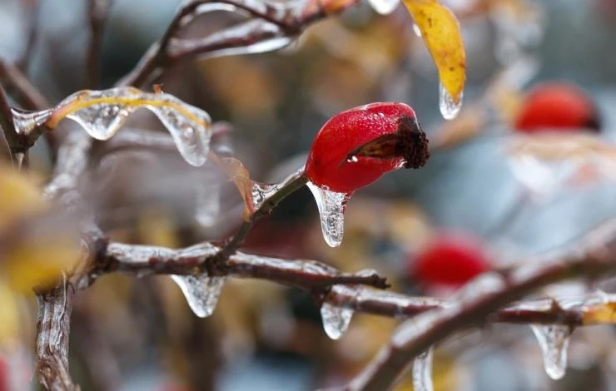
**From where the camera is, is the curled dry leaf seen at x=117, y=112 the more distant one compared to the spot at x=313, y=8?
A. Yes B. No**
B

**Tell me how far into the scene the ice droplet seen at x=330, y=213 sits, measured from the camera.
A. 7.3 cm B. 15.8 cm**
B

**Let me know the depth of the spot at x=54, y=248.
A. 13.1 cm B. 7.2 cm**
A

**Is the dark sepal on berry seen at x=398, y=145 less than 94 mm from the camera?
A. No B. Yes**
A

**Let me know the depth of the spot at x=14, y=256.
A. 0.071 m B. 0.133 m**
B

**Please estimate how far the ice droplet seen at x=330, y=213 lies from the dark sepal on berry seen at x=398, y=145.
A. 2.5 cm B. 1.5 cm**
B

